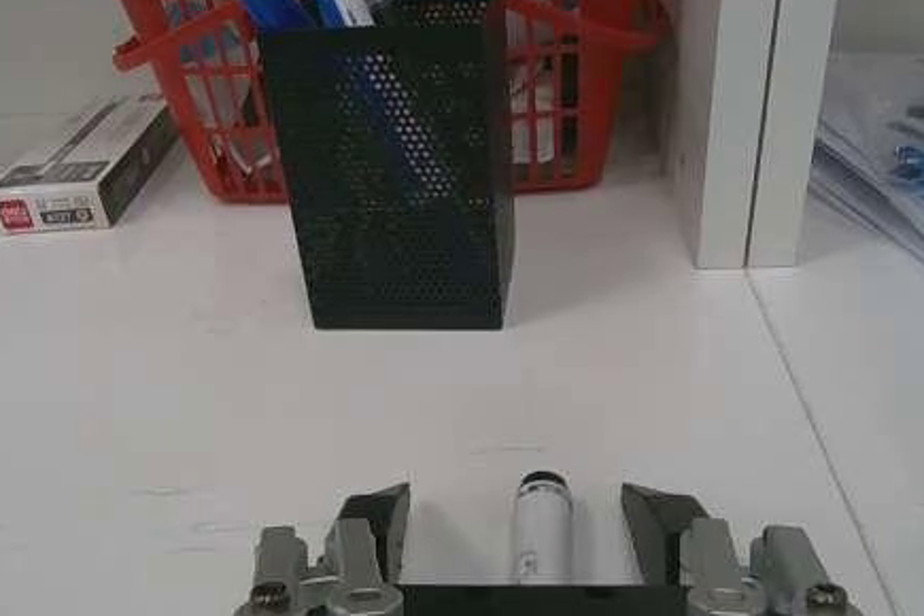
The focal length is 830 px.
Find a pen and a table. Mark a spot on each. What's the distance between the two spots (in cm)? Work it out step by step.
Pen: at (538, 525), depth: about 20.1 cm
Table: at (62, 442), depth: about 25.9 cm
Difference in the image plane: about 14.6 cm
Depth difference = 25.9 - 20.1 = 5.8 cm
Straight-line distance = sqrt(difference in the image plane^2 + depth difference^2) = sqrt(14.6^2 + 5.8^2) = 15.7 cm
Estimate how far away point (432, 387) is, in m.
0.272
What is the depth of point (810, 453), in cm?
23.5
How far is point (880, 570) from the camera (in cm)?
20.1
